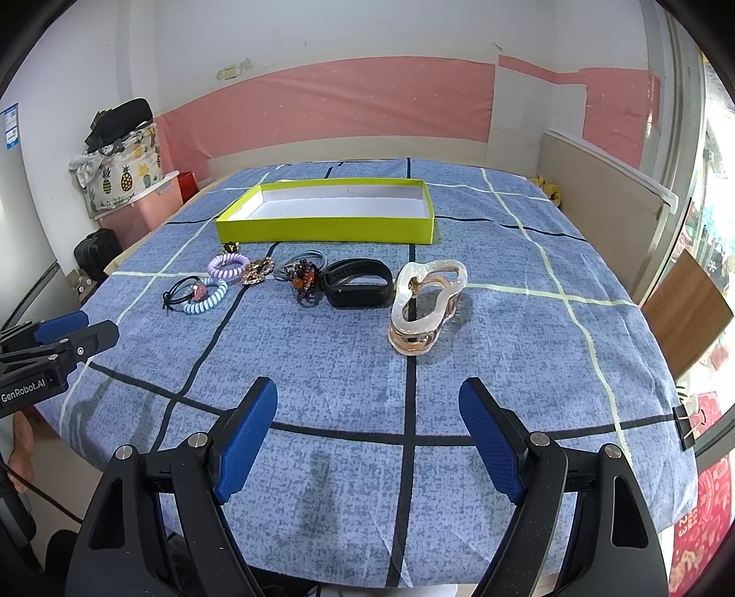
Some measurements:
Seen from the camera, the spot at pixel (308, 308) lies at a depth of 24.2 cm.
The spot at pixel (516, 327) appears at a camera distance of 21.9 cm.
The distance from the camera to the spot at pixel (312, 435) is 15.3 cm.
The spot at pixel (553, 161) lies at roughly 100.9 cm from the camera.
